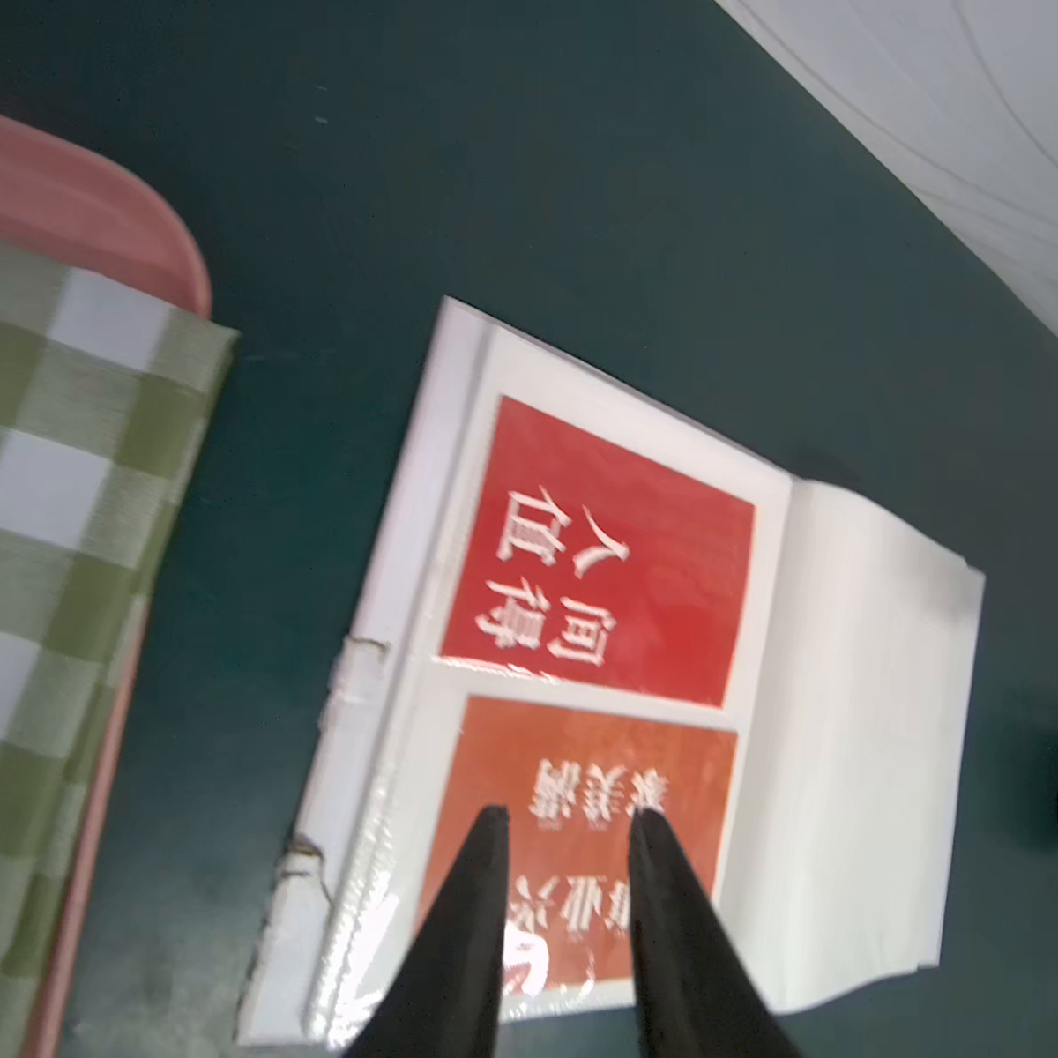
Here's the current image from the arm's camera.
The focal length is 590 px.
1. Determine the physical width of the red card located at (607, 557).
Approx. 9.1 centimeters.
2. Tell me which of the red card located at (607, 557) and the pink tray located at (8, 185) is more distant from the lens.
The red card.
